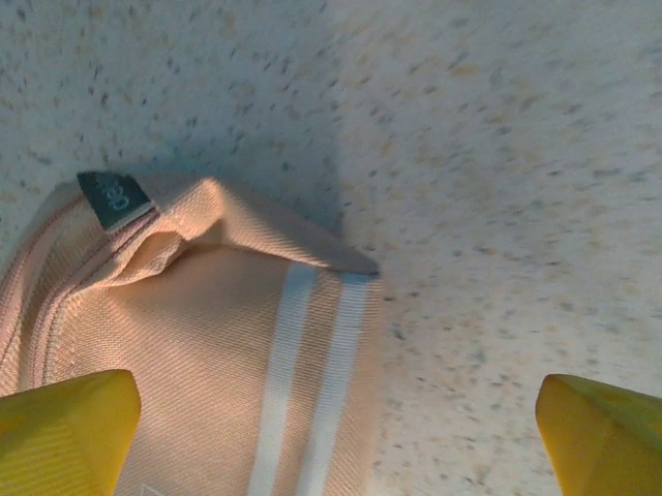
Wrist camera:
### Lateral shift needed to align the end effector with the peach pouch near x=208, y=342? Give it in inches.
Approximately 1.3 inches left.

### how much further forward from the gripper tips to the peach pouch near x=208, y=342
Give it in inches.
0.6 inches from the fingertips.

